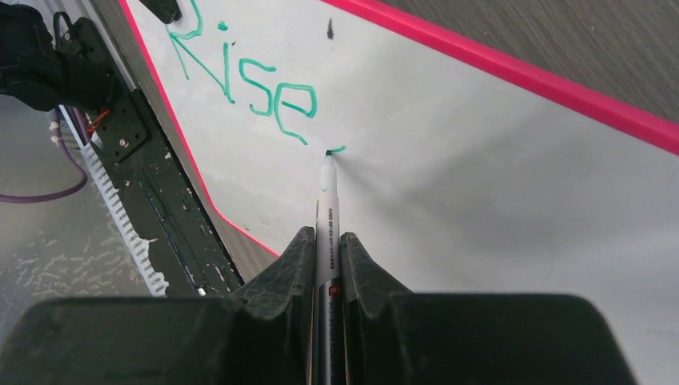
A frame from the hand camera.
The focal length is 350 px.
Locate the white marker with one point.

327,204

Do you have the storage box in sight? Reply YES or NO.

NO

